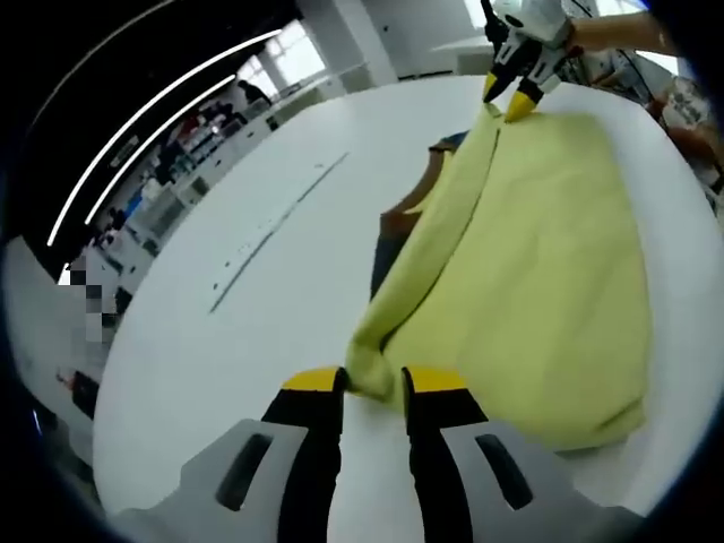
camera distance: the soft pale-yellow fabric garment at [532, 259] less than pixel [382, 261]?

Yep

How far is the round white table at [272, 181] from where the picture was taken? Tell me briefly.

It's roughly 39.4 centimeters from the lens.

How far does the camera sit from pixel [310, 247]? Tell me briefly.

That's 22.9 centimeters.

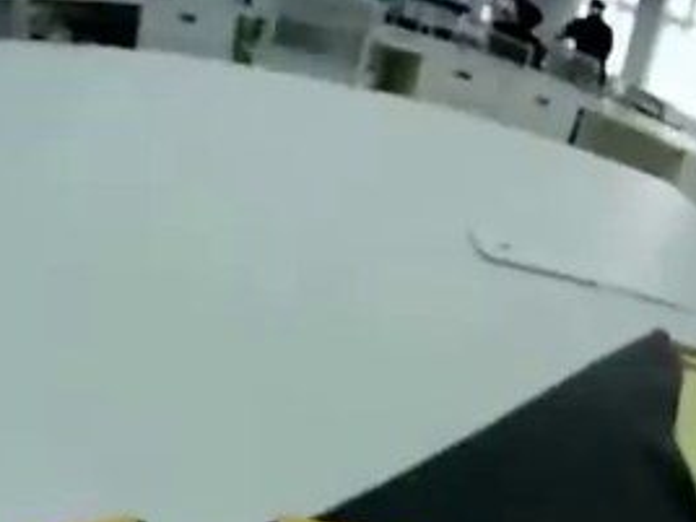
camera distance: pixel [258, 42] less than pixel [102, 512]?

Nope

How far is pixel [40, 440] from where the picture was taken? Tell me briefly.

It's roughly 19.4 centimeters from the lens.

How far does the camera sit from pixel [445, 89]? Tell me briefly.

That's 231.6 centimeters.

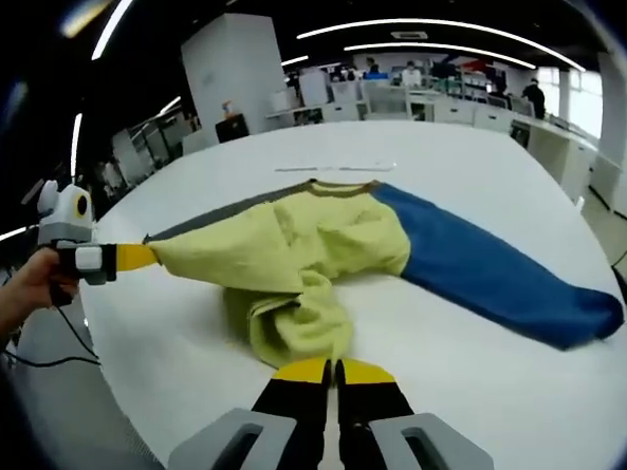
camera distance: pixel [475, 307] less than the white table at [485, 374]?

Nope

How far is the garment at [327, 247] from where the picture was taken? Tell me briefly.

It's roughly 23.2 centimeters from the lens.

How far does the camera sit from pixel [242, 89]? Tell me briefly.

That's 242.9 centimeters.

